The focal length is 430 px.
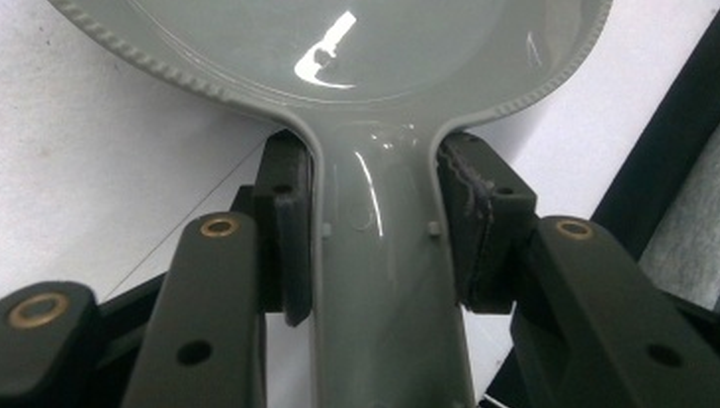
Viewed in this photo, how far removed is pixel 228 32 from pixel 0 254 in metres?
0.085

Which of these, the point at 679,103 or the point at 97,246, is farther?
the point at 679,103

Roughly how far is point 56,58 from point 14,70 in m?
0.012

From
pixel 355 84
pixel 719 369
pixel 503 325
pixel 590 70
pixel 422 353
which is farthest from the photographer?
pixel 590 70

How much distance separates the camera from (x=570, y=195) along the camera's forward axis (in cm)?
16.2

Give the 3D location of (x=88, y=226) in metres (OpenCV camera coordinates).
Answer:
(-0.077, 0.006, 0.118)

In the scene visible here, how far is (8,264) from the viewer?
0.110 meters

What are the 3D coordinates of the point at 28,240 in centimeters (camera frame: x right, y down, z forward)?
(-9.0, 1.0, 11.3)

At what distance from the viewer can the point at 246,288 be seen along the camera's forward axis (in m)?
0.062

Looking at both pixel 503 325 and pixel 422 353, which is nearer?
pixel 422 353

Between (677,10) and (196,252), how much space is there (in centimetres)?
23.8

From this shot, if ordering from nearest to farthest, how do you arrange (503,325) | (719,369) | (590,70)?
(719,369) < (503,325) < (590,70)

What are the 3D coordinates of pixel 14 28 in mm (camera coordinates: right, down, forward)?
(-104, -53, 125)

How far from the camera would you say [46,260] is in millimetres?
113

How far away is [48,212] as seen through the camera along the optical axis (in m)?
0.116

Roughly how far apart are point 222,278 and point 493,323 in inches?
4.19

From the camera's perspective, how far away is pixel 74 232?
0.382 feet

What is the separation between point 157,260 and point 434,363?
3.30 inches

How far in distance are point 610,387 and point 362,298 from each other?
0.138 ft

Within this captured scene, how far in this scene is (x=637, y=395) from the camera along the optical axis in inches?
1.93

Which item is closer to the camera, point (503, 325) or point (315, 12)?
point (315, 12)

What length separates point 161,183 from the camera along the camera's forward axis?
12.5 cm

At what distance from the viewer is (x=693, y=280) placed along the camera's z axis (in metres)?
0.206
